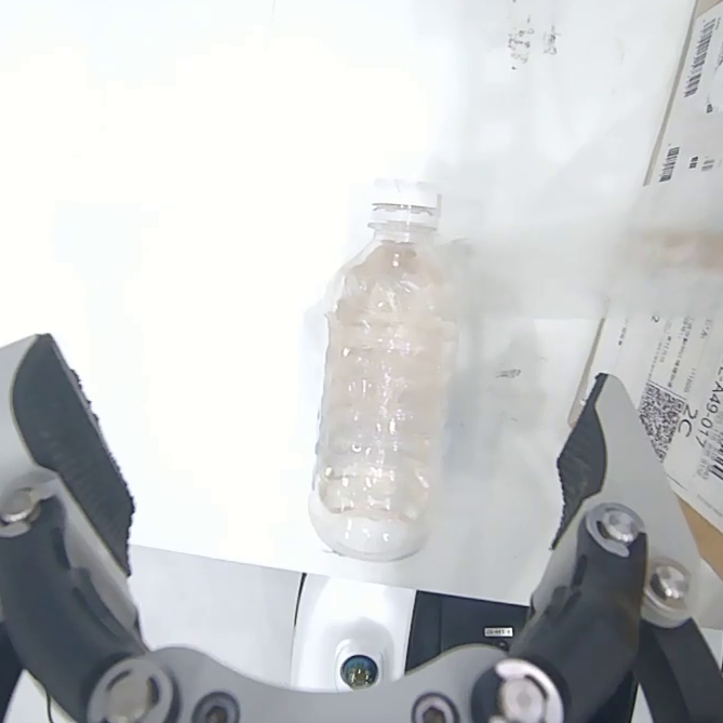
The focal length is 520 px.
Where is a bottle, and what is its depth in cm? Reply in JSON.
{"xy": [389, 362], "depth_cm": 22.8}
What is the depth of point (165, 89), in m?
0.260
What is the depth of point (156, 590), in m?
1.065
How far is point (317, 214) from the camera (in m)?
0.271
